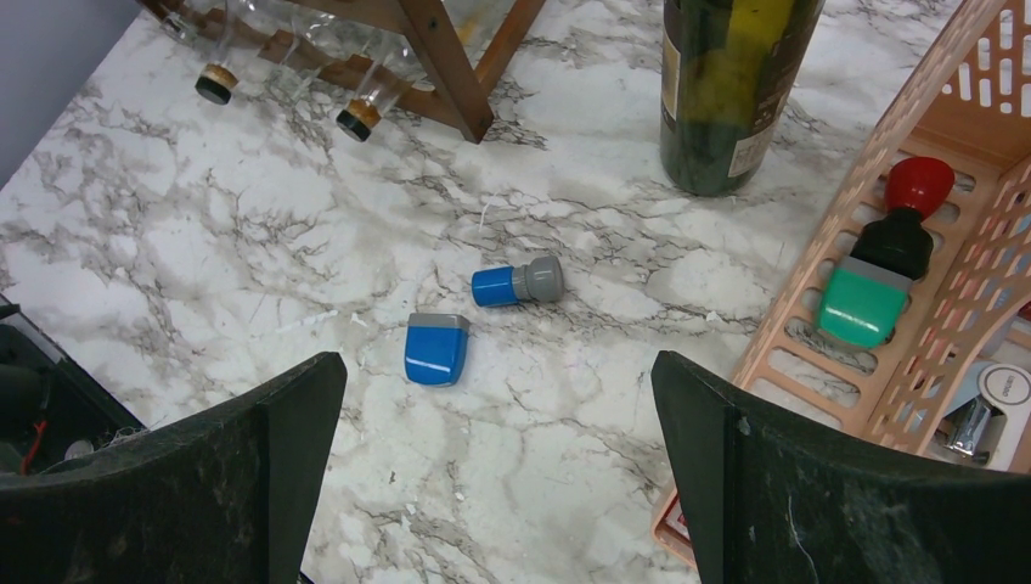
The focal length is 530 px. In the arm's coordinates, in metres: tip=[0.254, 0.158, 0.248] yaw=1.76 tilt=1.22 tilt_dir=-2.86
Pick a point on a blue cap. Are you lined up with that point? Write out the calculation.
Blue cap: at (438, 331)
Going straight down, the gripper lands at: (589, 431)
Gap right in the image ~ -0.105 m
Gap up in the image ~ 0.072 m
Image right, in the arm's axes = (cos(yaw), sin(yaw)) = (cos(1.76), sin(1.76)) = (-0.188, 0.982)
Image up, in the arm's axes = (-sin(yaw), cos(yaw)) = (-0.982, -0.188)
Move = gap right * image right + gap up * image up = -0.105 * (-0.188, 0.982) + 0.072 * (-0.982, -0.188) = (-0.051, -0.117) m
New position = tip + move = (0.254, 0.158) + (-0.051, -0.117) = (0.203, 0.041) m
Length of the move = sqrt((-0.051)**2 + (-0.117)**2) = 0.128 m
Lined up (within 0.02 m)? 0.128 >= 0.02, so no
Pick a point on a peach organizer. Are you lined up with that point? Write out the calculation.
Peach organizer: at (878, 392)
Going straight down, the gripper lands at: (589, 431)
Gap right in the image ~ 0.183 m
Gap up in the image ~ 0.019 m
Image right, in the arm's axes = (cos(yaw), sin(yaw)) = (cos(1.76), sin(1.76)) = (-0.188, 0.982)
Image up, in the arm's axes = (-sin(yaw), cos(yaw)) = (-0.982, -0.188)
Move = gap right * image right + gap up * image up = 0.183 * (-0.188, 0.982) + 0.019 * (-0.982, -0.188) = (-0.053, 0.176) m
New position = tip + move = (0.254, 0.158) + (-0.053, 0.176) = (0.201, 0.334) m
Length of the move = sqrt((-0.053)**2 + 0.176**2) = 0.184 m
Lined up (within 0.02 m)? 0.184 >= 0.02, so no
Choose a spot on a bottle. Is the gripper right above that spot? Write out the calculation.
Bottle: at (736, 41)
Going straight down, the gripper lands at: (589, 431)
Gap right in the image ~ 0.094 m
Gap up in the image ~ 0.162 m
Image right, in the arm's axes = (cos(yaw), sin(yaw)) = (cos(1.76), sin(1.76)) = (-0.188, 0.982)
Image up, in the arm's axes = (-sin(yaw), cos(yaw)) = (-0.982, -0.188)
Move = gap right * image right + gap up * image up = 0.094 * (-0.188, 0.982) + 0.162 * (-0.982, -0.188) = (-0.177, 0.062) m
New position = tip + move = (0.254, 0.158) + (-0.177, 0.062) = (0.077, 0.220) m
Length of the move = sqrt((-0.177)**2 + 0.062**2) = 0.188 m
Lined up (within 0.02 m)? 0.188 >= 0.02, so no
